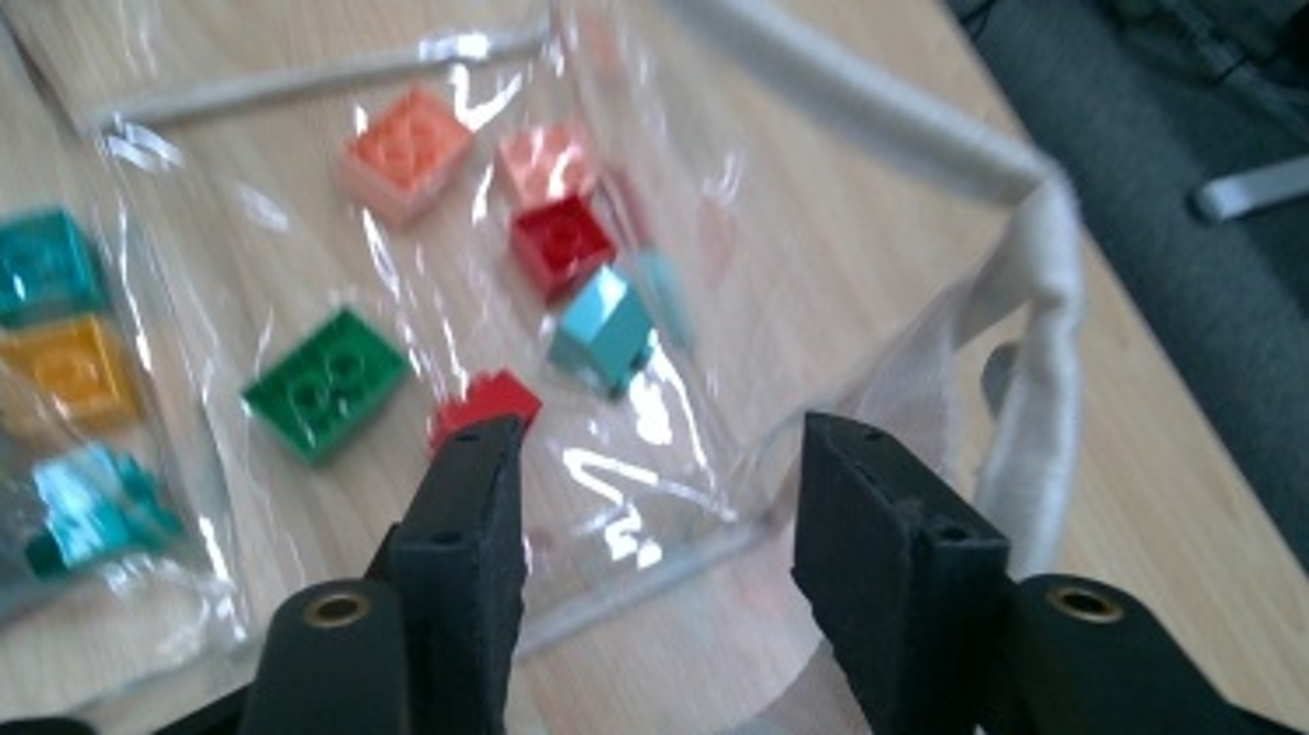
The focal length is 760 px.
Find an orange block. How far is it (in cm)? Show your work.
Location: (64, 355)
Edges: (51, 328), (83, 424)
Size in the image = √((83 - 51)² + (424 - 328)²) = 101 px
Physical size ≈ 3.3 cm
Distance from the camera = focal length × physical size / size in the image = 760 × 3.3 / 101 = 24.8 cm
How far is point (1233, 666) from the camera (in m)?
0.32
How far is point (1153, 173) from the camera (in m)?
1.35
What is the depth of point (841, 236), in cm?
34.9
